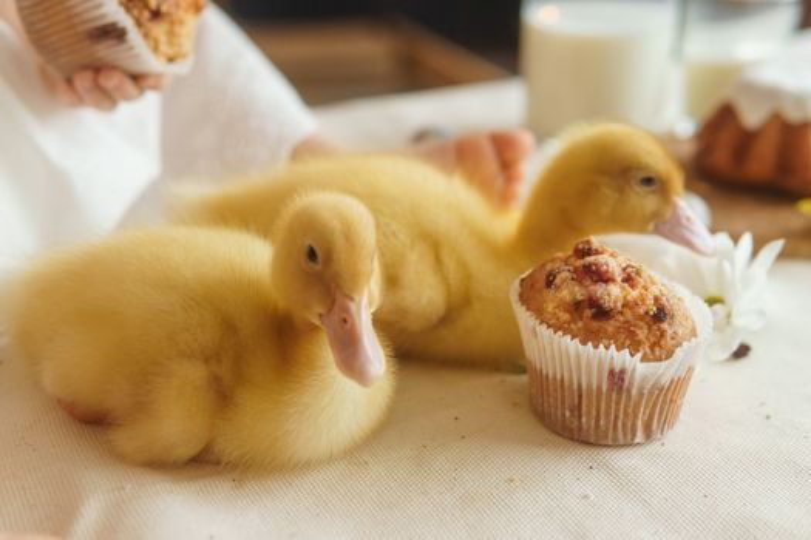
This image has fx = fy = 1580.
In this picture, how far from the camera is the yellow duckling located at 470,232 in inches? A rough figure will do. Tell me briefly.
It's roughly 24 inches from the lens.
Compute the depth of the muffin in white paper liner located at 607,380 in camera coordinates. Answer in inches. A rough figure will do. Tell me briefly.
21 inches, roughly.
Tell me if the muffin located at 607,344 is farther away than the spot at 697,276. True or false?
False.
